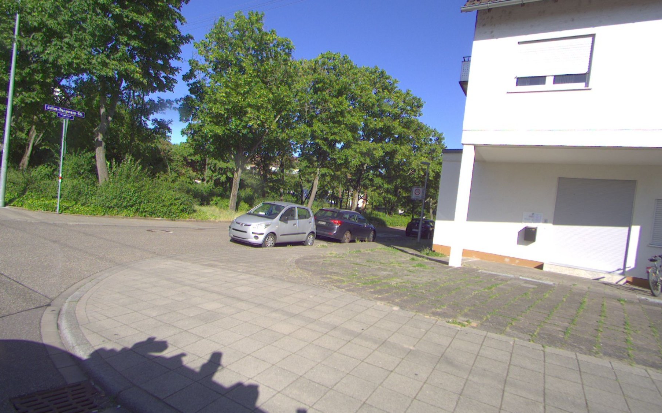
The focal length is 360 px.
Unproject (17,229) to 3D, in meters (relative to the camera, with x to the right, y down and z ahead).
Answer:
(-8.41, 0.60, 9.62)

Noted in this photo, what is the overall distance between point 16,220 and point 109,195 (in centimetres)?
380

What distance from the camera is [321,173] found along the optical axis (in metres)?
27.4

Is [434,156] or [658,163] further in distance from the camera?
[434,156]

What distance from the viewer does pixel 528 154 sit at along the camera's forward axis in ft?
35.4

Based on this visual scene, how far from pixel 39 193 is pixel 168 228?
16.6 feet

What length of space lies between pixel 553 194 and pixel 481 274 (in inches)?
175

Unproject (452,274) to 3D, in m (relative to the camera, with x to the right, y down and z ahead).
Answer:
(3.07, 1.66, 9.09)

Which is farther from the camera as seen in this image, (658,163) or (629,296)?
(658,163)

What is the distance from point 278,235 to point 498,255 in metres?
7.71

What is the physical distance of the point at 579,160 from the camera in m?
10.7

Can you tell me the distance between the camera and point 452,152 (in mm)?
13852

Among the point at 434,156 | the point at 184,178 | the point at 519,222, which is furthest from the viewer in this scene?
the point at 184,178

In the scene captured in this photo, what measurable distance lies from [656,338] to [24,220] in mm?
15633

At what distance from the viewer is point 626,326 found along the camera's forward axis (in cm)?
553

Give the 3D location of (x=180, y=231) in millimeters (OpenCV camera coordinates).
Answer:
(-5837, 945, 13959)

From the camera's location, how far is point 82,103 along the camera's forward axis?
55.0ft

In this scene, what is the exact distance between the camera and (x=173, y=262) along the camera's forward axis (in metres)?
7.76

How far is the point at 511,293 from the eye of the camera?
737 cm

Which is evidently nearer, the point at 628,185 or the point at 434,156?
the point at 628,185

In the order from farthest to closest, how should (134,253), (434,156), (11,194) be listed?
(434,156) > (11,194) > (134,253)

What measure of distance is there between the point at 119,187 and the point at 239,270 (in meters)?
10.7

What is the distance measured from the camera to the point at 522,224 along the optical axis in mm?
12288
